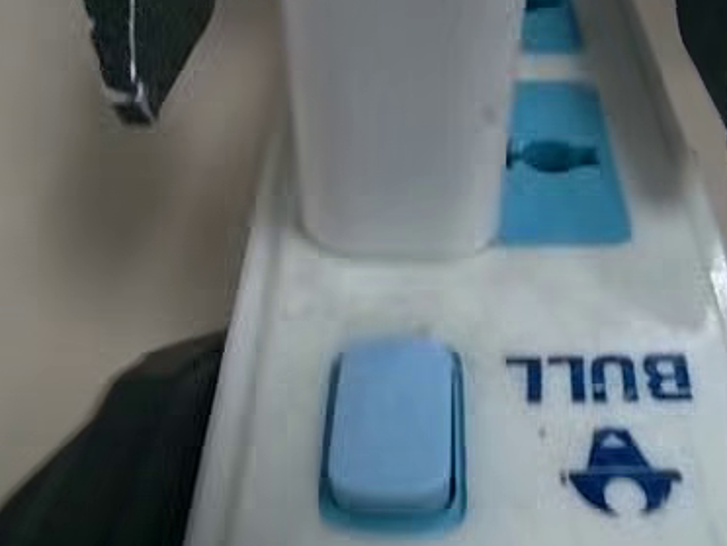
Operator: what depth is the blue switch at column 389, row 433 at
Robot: I'd say 7.1 centimeters.
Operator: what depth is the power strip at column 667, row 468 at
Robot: I'd say 6.9 centimeters.
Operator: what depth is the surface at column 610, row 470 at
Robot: I'd say 6.9 centimeters.
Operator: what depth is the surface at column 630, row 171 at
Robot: I'd say 9.7 centimeters.
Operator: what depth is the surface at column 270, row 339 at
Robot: I'd say 8.3 centimeters.
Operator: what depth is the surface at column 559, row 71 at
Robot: I'd say 11.3 centimeters.
